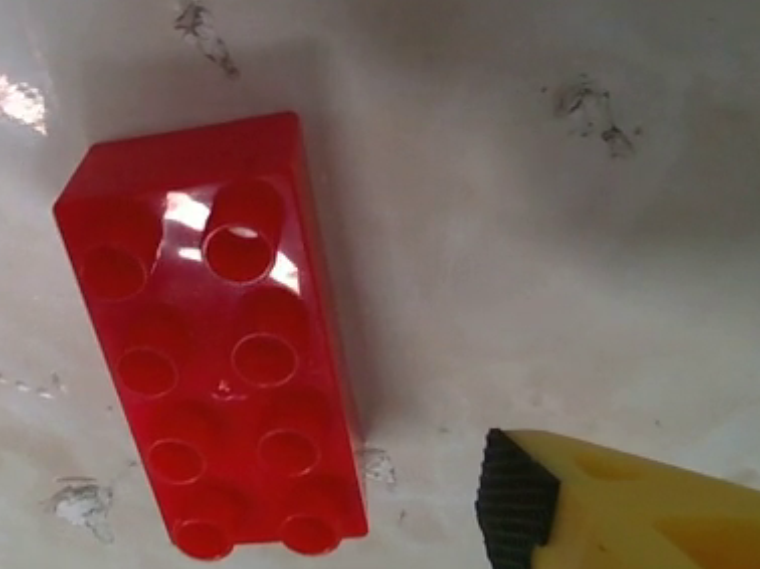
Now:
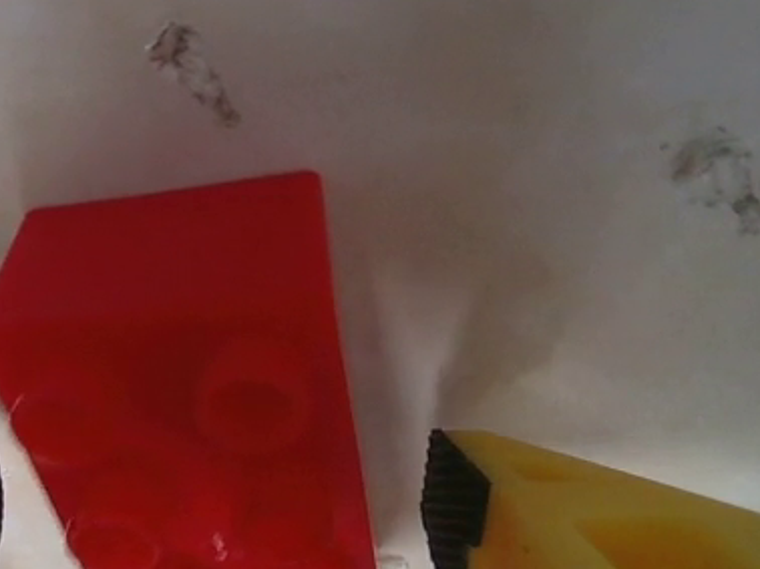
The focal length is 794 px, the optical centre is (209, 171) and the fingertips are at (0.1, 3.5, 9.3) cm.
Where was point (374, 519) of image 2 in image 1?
[359, 413]
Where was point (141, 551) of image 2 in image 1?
[168, 373]
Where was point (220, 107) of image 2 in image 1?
[225, 65]
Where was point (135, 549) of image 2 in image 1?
[164, 372]
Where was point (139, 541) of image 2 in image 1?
[167, 365]
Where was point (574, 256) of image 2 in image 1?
[489, 177]
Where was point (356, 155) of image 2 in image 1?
[323, 100]
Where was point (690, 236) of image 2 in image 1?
[574, 160]
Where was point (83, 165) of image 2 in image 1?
[129, 109]
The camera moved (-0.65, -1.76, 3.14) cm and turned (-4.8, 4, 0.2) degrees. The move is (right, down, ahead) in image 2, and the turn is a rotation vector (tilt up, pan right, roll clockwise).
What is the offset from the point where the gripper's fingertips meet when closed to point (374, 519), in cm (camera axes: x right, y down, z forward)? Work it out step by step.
Same point in image 1: (359, 413)
Lens distortion: small
With the camera's turn undone = (359, 413) rotated by (4.8, -4, -0.2) degrees = (300, 339)
Shift in y = 339 - 519 = -180 px
Pixels from centre = 339 - 171 = 168 px
Depth = (focal length * move down - pixels from centre * move ahead) / shift = (794 * (-1.76) - 168 * 3.14) / (-180) = (-1397.44 - 527.52) / (-180) = -1924.96 / (-180) = 10.7 cm
Right of the camera = (x - centre x) * depth / focal length = (374 - 209) * 10.7 / 794 = 2.2 cm
Down from the camera = (y - centre y) * depth / focal length = (519 - 171) * 10.7 / 794 = 4.7 cm
Offset = (right, down, depth) - fingertips = (2.2, 4.7, 10.7) - (0.1, 3.5, 9.3) = (2.1, 1.2, 1.4) cm
Is that point where the fingertips would close? maybe
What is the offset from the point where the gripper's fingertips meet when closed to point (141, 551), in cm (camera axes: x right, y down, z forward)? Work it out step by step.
Same point in image 1: (168, 373)
Lens distortion: small
With the camera's turn undone = (168, 373) rotated by (4.8, -4, -0.2) degrees = (114, 305)
Shift in y = 305 - 551 = -246 px
Pixels from centre = 305 - 171 = 134 px
Depth = (focal length * move down - pixels from centre * move ahead) / shift = (794 * (-1.76) - 134 * 3.14) / (-246) = (-1397.44 - 420.76) / (-246) = -1818.2 / (-246) = 7.4 cm
Right of the camera = (x - centre x) * depth / focal length = (141 - 209) * 7.4 / 794 = -0.6 cm
Down from the camera = (y - centre y) * depth / focal length = (551 - 171) * 7.4 / 794 = 3.5 cm
Offset = (right, down, depth) - fingertips = (-0.6, 3.5, 7.4) - (0.1, 3.5, 9.3) = (-0.7, 0.0, -1.9) cm
Is that point where the fingertips would close? yes
